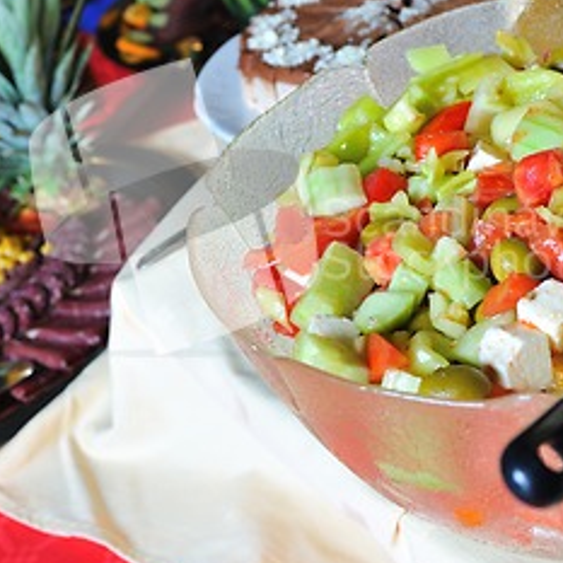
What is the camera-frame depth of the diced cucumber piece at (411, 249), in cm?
59.0
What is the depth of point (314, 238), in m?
0.65
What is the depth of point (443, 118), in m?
0.69
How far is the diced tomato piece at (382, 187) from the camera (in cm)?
66.7
